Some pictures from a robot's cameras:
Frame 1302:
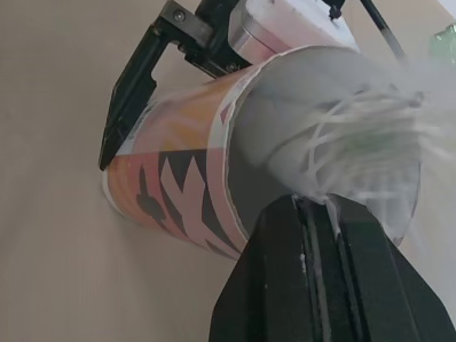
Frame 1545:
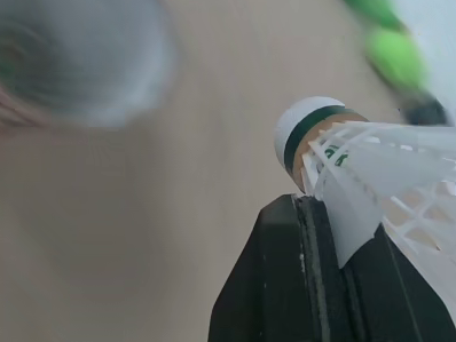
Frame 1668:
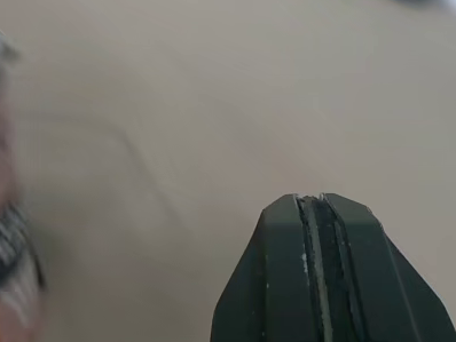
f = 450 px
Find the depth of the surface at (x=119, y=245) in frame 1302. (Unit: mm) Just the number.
229
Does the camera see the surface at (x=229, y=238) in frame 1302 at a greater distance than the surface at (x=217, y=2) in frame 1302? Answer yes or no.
no
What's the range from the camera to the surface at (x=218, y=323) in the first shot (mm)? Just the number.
65
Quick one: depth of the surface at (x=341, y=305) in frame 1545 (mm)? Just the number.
61
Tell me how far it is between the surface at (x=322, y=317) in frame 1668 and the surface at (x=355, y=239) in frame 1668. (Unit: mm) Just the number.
15
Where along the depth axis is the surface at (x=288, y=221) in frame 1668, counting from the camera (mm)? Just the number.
74
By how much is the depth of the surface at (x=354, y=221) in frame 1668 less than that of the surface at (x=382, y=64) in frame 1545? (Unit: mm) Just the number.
505
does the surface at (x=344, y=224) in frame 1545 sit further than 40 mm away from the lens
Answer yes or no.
yes
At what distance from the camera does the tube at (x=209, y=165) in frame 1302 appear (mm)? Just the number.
119
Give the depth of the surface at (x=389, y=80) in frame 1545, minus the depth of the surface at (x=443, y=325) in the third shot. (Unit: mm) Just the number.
530
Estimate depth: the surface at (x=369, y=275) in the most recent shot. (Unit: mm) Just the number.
63
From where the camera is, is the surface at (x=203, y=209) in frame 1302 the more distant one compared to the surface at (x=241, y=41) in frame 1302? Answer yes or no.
no
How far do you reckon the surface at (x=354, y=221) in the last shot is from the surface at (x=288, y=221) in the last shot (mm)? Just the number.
11
